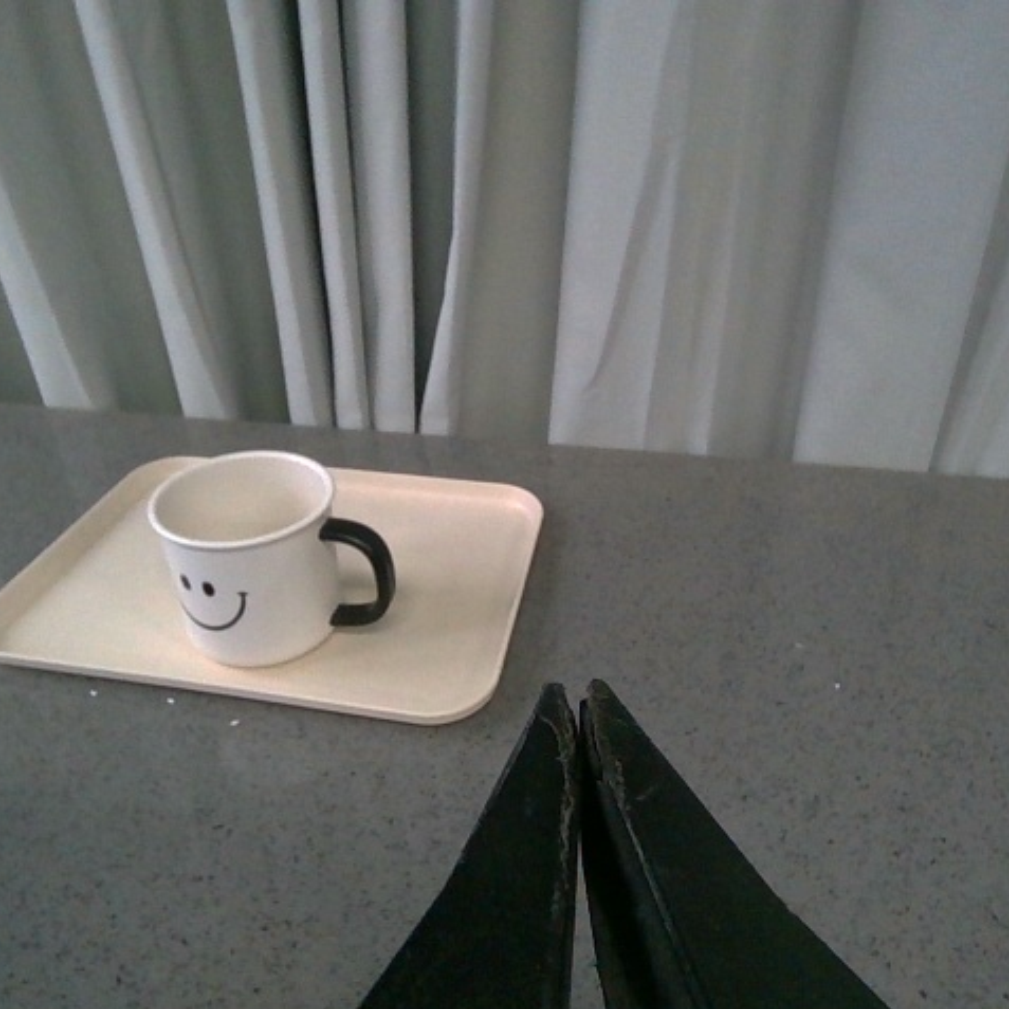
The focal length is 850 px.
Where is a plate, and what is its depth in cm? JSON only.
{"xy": [92, 612], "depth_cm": 49.4}
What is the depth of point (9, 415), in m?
0.73
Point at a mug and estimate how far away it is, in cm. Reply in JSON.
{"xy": [242, 591], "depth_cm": 41.5}
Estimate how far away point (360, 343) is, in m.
0.66
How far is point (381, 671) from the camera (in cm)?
45.1
